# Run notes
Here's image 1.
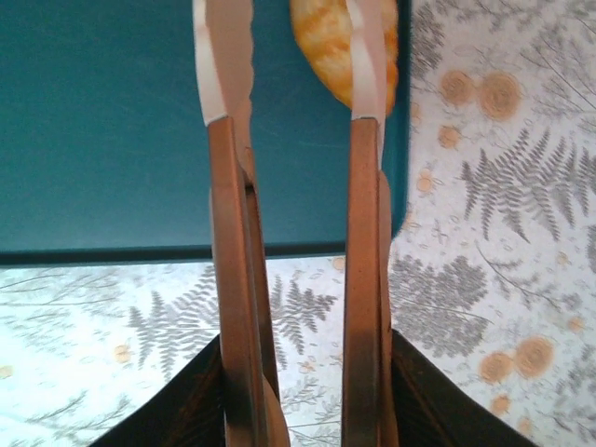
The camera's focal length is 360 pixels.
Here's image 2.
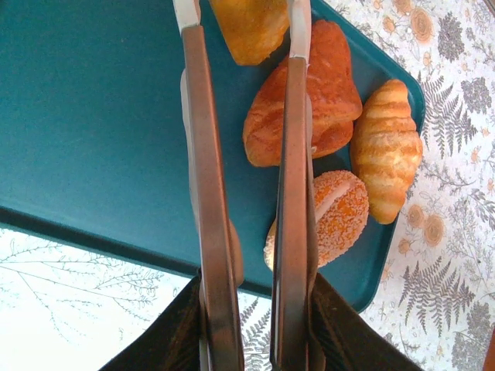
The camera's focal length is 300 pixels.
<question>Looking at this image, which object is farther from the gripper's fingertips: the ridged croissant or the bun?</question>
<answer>the ridged croissant</answer>
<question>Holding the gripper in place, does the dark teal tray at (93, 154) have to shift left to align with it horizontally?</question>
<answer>no</answer>
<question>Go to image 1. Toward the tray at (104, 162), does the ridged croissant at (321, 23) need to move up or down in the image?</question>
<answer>down</answer>
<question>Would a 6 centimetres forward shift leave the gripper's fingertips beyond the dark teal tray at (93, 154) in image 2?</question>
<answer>no</answer>
